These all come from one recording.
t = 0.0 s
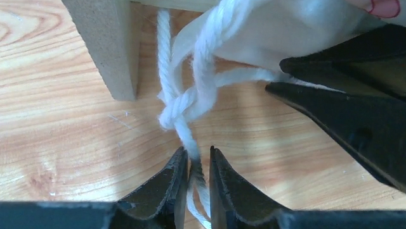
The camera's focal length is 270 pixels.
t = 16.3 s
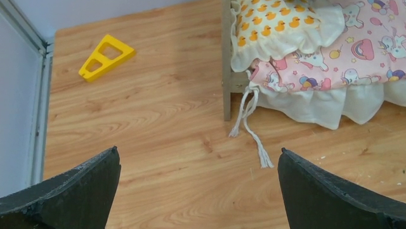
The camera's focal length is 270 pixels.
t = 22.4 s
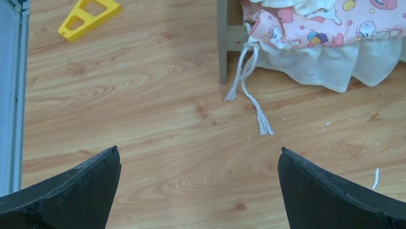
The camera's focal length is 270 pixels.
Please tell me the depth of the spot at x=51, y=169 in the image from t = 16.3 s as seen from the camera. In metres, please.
0.525 m
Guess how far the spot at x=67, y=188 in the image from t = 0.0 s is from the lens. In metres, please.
0.149 m
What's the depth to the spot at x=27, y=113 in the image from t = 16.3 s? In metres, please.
0.616 m
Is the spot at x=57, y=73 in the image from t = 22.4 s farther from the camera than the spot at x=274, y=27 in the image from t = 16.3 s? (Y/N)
Y
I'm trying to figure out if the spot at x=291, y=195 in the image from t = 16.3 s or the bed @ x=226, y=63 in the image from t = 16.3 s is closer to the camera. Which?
the spot at x=291, y=195 in the image from t = 16.3 s
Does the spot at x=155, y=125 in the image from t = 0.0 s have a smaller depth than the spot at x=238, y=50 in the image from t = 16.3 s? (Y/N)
Y
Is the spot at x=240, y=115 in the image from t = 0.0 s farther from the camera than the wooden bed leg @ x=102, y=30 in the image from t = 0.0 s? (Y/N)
Y
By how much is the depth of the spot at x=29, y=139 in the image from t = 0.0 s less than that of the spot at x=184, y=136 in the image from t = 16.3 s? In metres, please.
0.384 m
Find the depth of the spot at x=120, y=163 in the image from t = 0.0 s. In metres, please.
0.156 m
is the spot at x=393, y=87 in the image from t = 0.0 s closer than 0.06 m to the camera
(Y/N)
N
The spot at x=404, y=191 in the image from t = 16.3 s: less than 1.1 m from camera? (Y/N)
Y
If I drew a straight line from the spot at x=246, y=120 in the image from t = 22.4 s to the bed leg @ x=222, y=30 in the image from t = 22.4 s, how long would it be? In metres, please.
0.163 m
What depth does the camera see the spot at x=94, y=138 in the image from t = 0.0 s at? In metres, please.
0.157 m
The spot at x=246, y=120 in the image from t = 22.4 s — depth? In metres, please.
0.461 m
